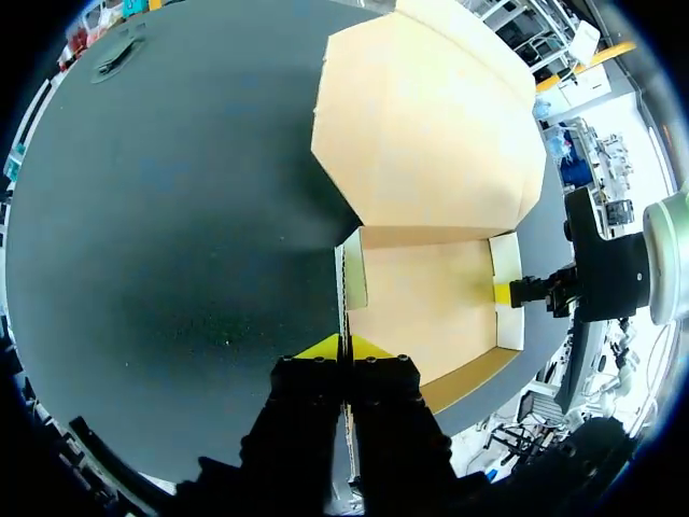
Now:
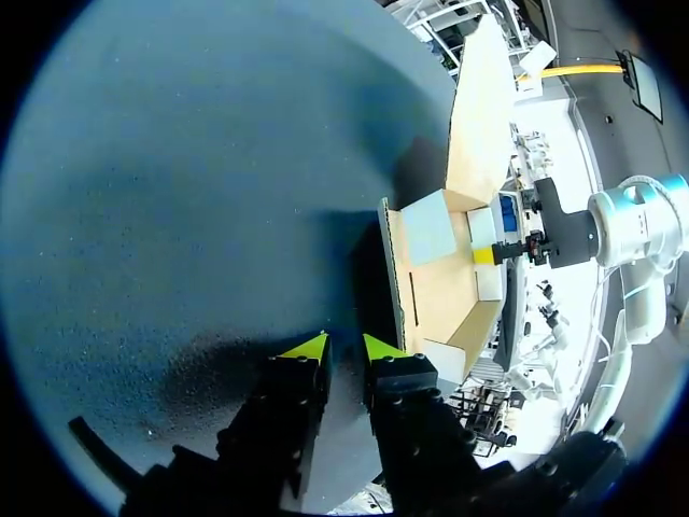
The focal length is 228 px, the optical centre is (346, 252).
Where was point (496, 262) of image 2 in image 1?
[514, 304]
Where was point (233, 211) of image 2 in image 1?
[176, 255]
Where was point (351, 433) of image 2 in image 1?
hidden
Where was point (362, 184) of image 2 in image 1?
[284, 226]
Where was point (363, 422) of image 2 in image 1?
hidden
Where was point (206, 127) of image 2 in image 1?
[164, 202]
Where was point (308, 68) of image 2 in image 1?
[246, 126]
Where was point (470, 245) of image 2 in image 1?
[492, 279]
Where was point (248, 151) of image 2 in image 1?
[186, 214]
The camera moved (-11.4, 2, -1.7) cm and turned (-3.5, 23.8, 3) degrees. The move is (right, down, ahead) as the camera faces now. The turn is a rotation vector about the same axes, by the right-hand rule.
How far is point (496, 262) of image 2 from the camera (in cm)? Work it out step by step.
In image 1: (514, 304)
Lens distortion: too large to triangulate
Depth by eye ≈ 25.3 cm
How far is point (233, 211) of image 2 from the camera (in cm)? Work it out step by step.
In image 1: (176, 255)
Lens distortion: too large to triangulate
Depth by eye ≈ 8.5 cm
